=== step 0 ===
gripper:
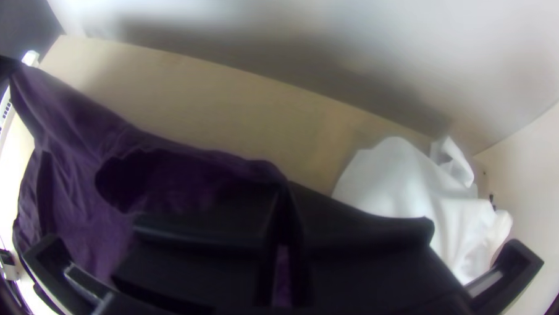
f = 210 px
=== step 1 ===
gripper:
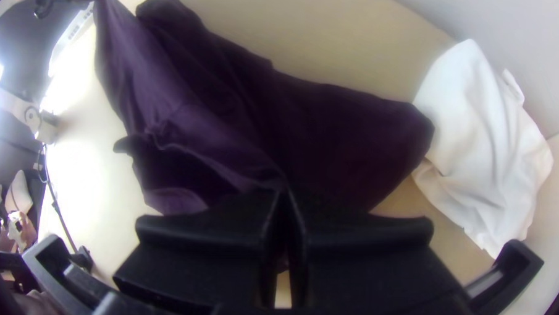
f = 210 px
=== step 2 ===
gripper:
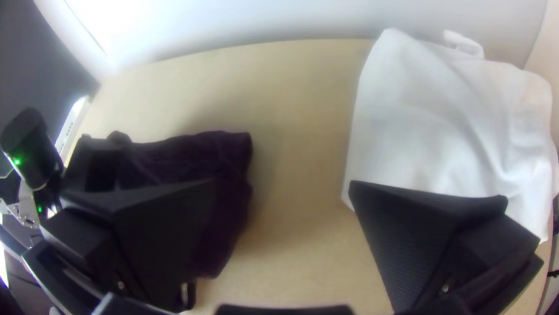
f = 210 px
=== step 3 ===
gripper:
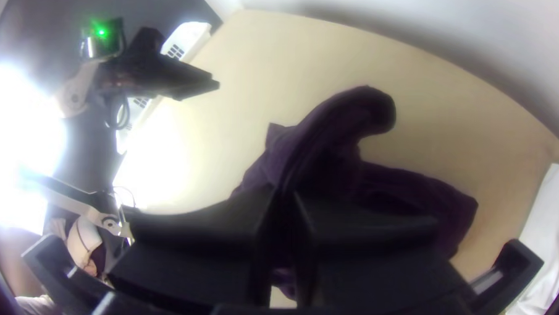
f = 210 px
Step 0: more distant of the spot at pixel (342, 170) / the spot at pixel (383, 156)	spot at pixel (342, 170)
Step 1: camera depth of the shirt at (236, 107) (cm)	20
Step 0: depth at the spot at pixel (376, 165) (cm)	20
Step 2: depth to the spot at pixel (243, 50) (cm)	35
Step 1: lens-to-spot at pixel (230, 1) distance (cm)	30
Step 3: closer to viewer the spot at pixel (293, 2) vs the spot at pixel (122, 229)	spot at pixel (122, 229)
